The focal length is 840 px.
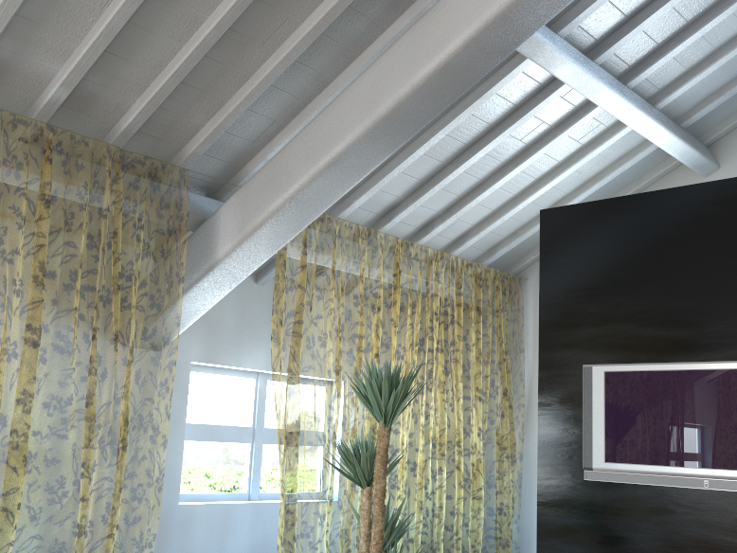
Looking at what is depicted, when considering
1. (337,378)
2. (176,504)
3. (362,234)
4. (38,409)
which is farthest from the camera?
(337,378)

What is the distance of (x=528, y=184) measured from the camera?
6.13 meters

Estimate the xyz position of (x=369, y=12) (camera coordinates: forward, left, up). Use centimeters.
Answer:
(424, -1, 133)

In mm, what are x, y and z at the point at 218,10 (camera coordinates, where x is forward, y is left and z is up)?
(3917, 701, 1240)

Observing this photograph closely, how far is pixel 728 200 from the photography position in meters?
4.46

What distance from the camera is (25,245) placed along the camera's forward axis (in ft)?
30.7

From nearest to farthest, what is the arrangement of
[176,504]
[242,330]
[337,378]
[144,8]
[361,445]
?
[144,8]
[361,445]
[176,504]
[242,330]
[337,378]

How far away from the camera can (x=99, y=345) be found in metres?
9.27

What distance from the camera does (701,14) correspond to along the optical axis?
16.5 ft

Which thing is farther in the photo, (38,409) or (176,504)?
(38,409)

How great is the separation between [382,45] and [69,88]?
5.18 feet

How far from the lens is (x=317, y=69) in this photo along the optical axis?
4475 mm

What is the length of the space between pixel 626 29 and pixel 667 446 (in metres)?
2.37

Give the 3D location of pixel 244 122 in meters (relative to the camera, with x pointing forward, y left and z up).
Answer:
(4.66, 0.69, 0.86)

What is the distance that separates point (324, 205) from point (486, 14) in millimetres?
1372

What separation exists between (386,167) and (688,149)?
2147mm

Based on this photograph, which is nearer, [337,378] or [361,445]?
[361,445]

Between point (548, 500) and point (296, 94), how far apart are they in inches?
107

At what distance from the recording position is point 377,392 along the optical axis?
4024mm

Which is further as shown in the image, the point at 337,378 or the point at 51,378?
the point at 337,378

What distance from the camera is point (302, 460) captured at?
36.9ft

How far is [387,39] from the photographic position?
14.3 ft

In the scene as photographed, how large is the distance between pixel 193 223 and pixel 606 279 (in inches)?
94.8
